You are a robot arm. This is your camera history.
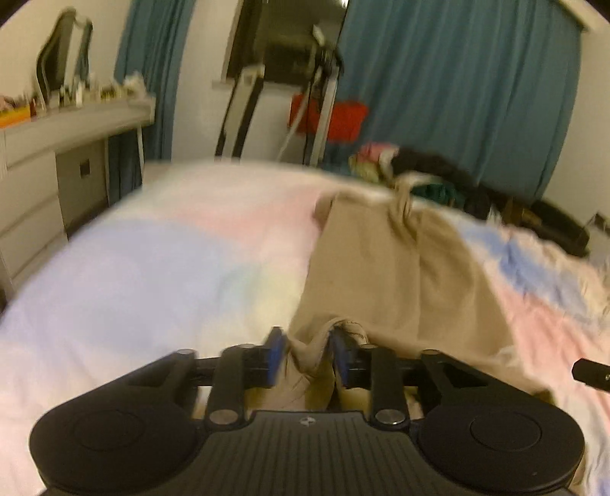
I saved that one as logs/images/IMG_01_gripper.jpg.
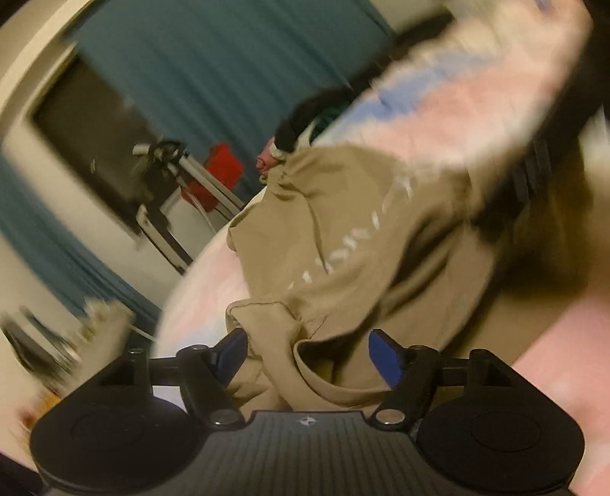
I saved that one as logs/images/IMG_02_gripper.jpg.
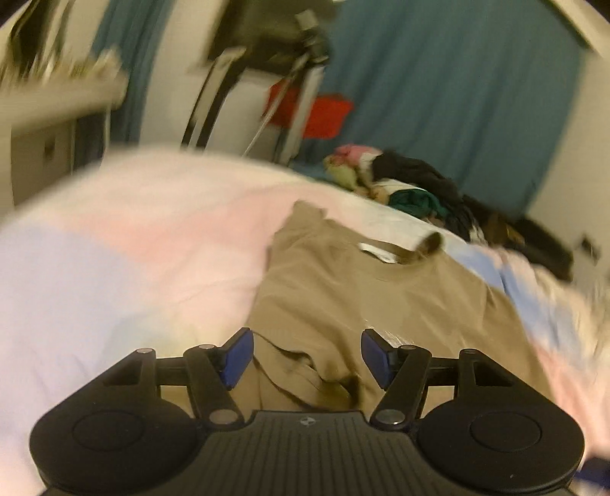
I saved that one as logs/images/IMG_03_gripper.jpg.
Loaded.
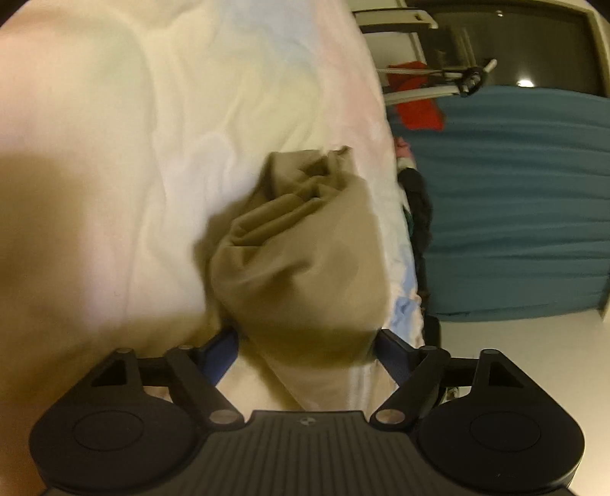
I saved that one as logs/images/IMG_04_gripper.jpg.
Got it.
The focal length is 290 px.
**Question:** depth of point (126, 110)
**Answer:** roughly 0.3 ft

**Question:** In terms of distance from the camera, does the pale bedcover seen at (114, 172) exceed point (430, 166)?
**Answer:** no

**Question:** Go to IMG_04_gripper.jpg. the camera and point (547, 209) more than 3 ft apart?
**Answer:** yes

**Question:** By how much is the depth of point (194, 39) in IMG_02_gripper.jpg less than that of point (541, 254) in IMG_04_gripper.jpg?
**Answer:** 1.1 ft

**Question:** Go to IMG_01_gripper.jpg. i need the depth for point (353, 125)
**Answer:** roughly 3.9 ft

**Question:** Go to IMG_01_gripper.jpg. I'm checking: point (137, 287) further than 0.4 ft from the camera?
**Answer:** yes

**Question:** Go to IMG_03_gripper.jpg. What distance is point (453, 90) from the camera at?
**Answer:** roughly 4.0 ft

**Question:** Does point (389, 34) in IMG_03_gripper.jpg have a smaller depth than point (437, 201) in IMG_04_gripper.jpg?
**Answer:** yes

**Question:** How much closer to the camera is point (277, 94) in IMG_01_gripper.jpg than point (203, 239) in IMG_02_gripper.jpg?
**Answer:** 1.0 ft

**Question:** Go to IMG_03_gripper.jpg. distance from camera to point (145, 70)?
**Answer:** roughly 4.2 ft

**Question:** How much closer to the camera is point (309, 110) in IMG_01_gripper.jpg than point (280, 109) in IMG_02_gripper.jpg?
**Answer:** 1.2 ft

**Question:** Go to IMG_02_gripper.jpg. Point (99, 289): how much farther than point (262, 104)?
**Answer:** roughly 0.9 ft

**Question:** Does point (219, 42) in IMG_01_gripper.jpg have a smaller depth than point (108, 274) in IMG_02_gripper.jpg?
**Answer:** yes

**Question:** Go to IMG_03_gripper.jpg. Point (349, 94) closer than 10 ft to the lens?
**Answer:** yes

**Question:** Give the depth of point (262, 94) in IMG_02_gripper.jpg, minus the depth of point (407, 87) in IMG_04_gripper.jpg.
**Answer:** 1.4 ft

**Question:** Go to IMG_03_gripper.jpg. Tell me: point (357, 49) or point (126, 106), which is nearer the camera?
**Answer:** point (357, 49)

